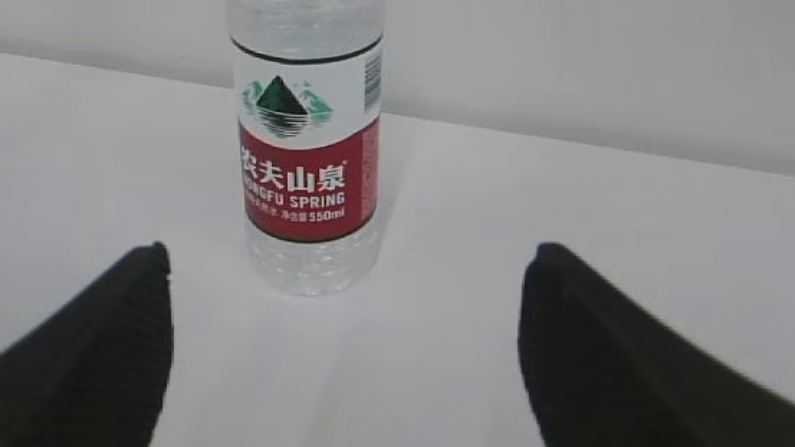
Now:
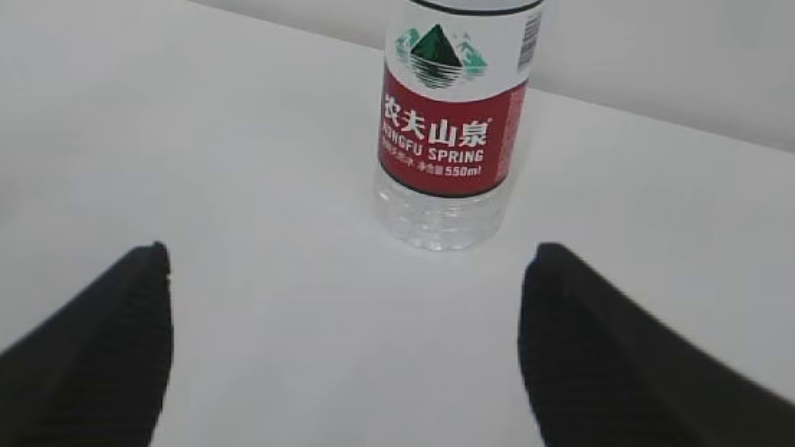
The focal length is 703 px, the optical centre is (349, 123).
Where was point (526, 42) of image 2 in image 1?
[369, 83]
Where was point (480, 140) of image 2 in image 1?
[339, 182]
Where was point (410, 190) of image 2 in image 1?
[279, 240]
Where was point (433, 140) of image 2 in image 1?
[292, 188]
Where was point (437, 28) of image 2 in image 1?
[278, 79]
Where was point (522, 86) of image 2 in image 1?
[373, 126]
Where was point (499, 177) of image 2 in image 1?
[365, 215]
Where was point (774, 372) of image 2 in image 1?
hidden
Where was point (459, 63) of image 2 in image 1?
[304, 111]
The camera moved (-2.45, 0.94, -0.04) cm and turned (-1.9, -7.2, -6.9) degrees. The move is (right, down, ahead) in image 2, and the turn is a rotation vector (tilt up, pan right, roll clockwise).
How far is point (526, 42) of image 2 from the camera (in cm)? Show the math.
Match in image 1: (369, 83)
Lens distortion: small
Without the rotation = (369, 83) rotated by (1.9, 7.2, 6.9) degrees = (464, 67)
Disparity in x = 464 - 526 = -62 px
Pixels from centre = 464 - 349 = 115 px
Depth = (focal length · move right - pixels from centre · move ahead) / disparity = (703 · (-2.45) - 115 · (-0.04)) / (-62) = (-1722.35 - (-4.6)) / (-62) = -1717.75 / (-62) = 27.7 cm
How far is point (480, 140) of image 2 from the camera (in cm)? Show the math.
Match in image 1: (339, 182)
Lens distortion: small
Without the rotation = (339, 182) rotated by (1.9, 7.2, 6.9) degrees = (422, 163)
Disparity in x = 422 - 480 = -58 px
Pixels from centre = 422 - 349 = 73 px
Depth = (focal length · move right - pixels from centre · move ahead) / disparity = (703 · (-2.45) - 73 · (-0.04)) / (-58) = (-1722.35 - (-2.92)) / (-58) = -1719.43 / (-58) = 29.6 cm
